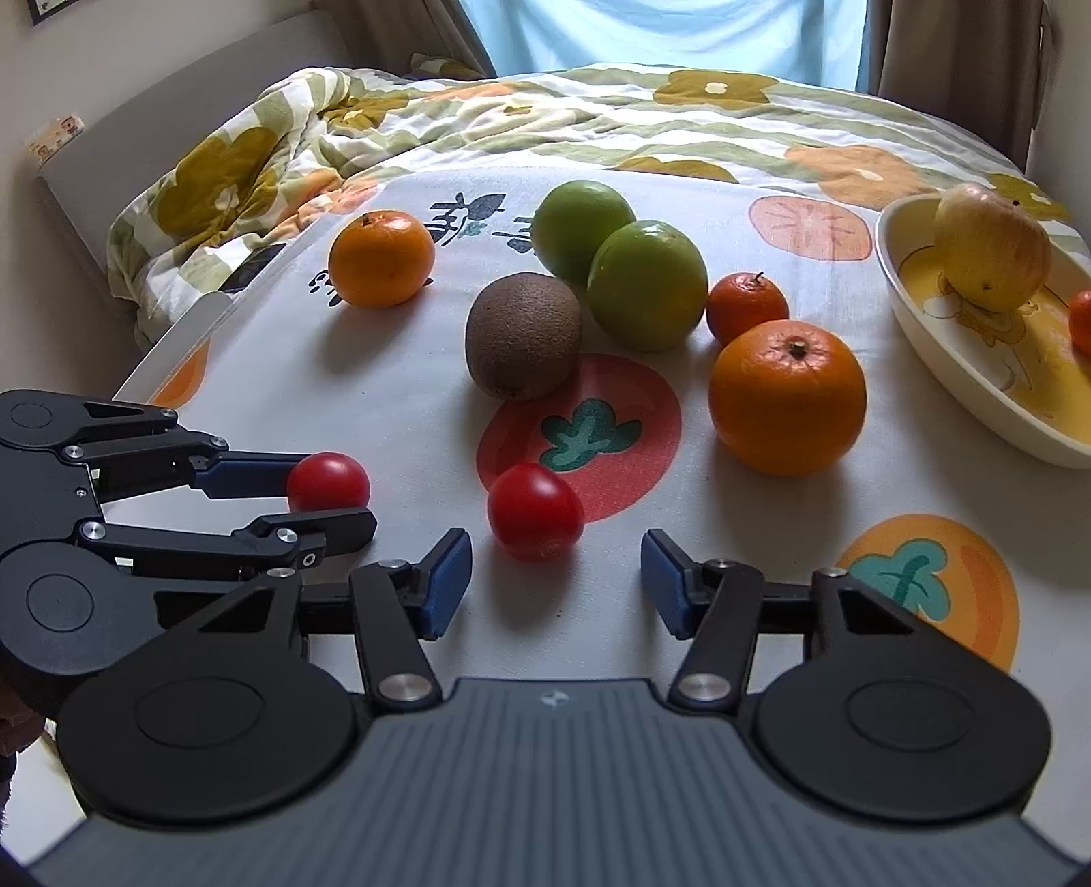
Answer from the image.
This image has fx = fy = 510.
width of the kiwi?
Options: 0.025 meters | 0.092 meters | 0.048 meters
0.048 meters
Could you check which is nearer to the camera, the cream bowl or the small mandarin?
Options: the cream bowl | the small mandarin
the cream bowl
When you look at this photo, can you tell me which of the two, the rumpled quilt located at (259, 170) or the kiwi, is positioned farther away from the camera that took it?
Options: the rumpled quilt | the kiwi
the rumpled quilt
